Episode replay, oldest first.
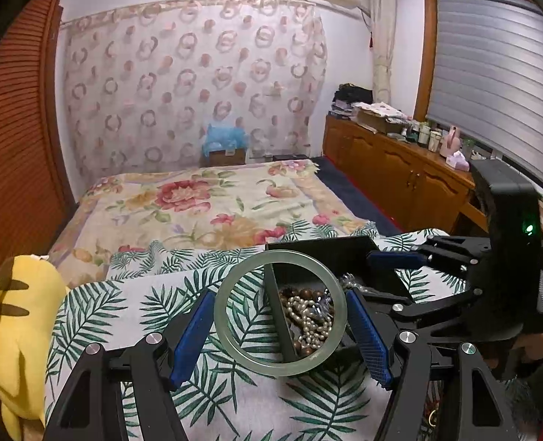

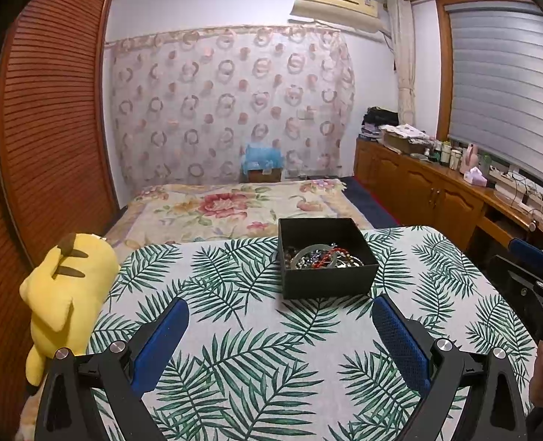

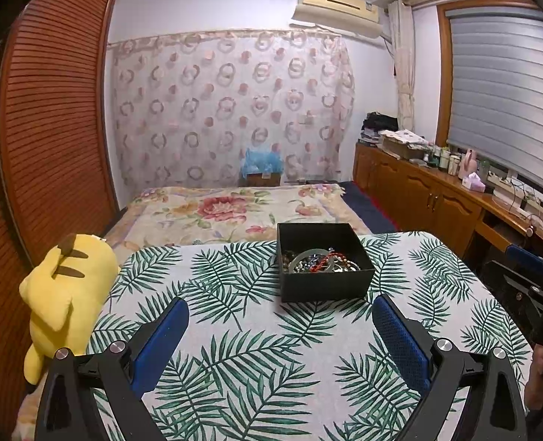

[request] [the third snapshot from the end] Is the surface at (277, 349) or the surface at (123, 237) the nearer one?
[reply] the surface at (277, 349)
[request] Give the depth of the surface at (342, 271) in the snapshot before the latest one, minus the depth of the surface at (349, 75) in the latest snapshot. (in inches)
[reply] -61.1 inches
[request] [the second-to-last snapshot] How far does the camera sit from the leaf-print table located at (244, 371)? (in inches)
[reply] 8.1 inches
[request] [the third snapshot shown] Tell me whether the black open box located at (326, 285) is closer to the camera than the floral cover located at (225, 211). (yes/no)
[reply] yes
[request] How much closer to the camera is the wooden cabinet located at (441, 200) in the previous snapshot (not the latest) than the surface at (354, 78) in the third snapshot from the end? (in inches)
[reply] 25.9 inches
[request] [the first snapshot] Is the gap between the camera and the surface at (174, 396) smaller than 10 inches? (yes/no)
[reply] yes
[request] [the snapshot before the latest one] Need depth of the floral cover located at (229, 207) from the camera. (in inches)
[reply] 46.9 inches
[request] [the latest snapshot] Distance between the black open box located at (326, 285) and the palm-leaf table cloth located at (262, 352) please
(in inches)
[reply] 4.7 inches
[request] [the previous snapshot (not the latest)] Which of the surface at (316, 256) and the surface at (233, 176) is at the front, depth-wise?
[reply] the surface at (316, 256)
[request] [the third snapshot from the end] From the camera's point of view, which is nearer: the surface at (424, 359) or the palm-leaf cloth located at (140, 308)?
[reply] the surface at (424, 359)
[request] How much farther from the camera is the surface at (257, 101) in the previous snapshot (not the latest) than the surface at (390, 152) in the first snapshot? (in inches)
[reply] 18.2 inches
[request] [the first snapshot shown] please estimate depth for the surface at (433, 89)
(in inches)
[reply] 50.9 inches
